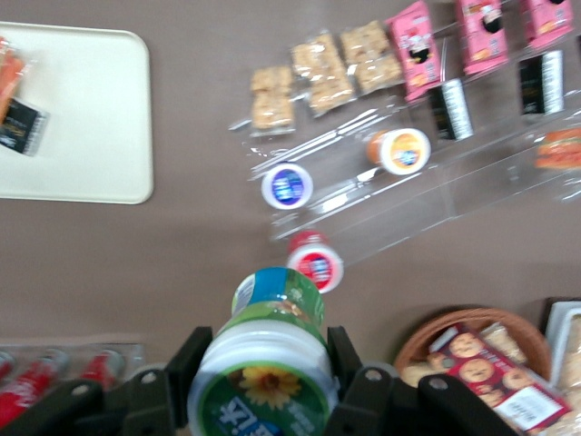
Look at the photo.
Measured from the camera, the green gum at pixel (264, 364) is twelve centimetres away.
Between the red-lidded bottle at pixel (315, 263) and point (537, 343), the one closer to the camera is the red-lidded bottle at pixel (315, 263).
The segment joining the green gum at pixel (264, 364) and the red-lidded bottle at pixel (315, 263) has a length of twenty-six centimetres.
The depth at the blue-lidded bottle at pixel (288, 186) is forty-two centimetres.
